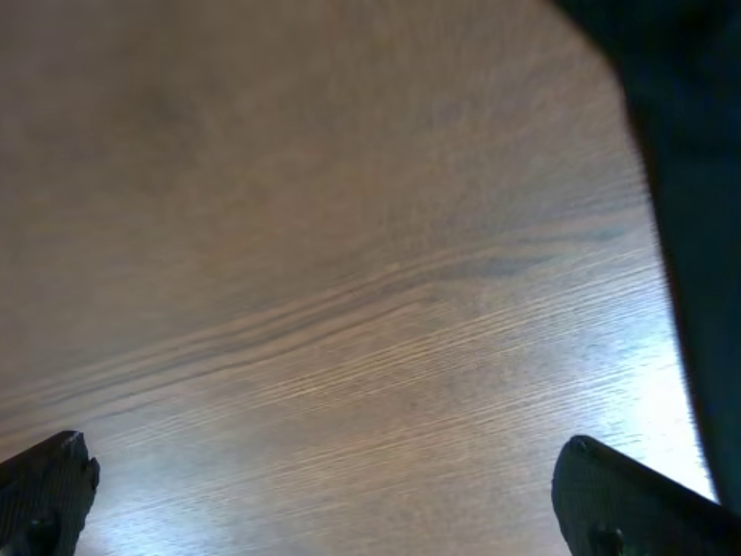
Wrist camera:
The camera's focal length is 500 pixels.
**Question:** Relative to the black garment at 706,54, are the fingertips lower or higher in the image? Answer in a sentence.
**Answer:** In the image, the fingertips appear lower than the black garment at 706,54.

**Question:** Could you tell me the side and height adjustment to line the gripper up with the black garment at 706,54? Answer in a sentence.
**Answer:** The end effector points straight at the black garment at 706,54 after shifting 16.8cm to the right and 6.9cm up.

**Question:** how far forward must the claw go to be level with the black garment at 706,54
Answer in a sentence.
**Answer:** Measured along the approach axis, the fingertips are short of the black garment at 706,54 by 16.9cm.

